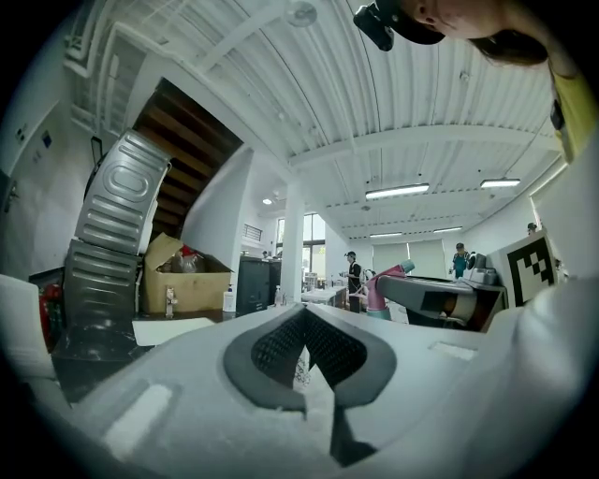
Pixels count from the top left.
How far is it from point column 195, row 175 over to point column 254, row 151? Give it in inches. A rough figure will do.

Estimated: 37 in.

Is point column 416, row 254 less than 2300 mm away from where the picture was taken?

No.

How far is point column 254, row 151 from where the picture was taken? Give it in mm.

The camera is 1633 mm from point column 254, row 151.

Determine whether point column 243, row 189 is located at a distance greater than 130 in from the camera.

No.

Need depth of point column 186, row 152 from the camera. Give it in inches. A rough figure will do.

54 in or so.

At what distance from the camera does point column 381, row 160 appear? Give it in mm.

It's 1916 mm away.

